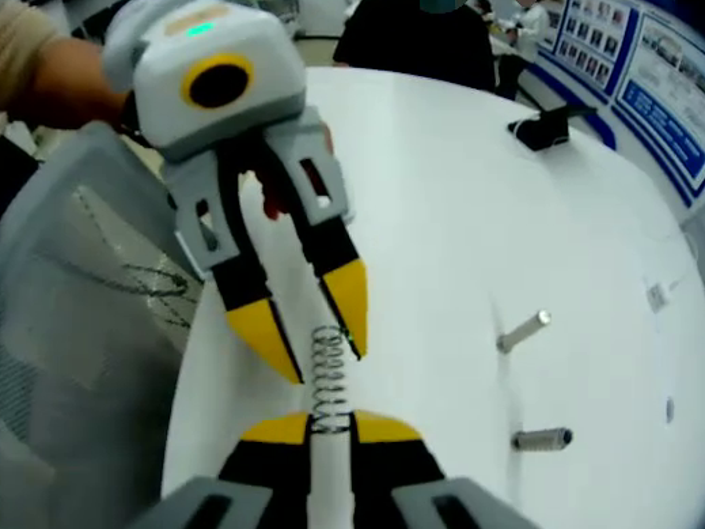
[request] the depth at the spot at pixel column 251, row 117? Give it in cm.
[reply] 11.4 centimeters.
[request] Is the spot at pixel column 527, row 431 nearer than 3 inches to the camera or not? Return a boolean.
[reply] False
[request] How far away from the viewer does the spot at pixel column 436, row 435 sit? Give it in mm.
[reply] 166 millimeters.
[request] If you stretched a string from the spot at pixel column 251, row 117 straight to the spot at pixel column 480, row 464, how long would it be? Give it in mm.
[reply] 256 millimeters.
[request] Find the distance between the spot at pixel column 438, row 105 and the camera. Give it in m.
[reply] 0.440 meters.
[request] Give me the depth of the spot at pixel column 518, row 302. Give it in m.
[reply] 0.230 meters.
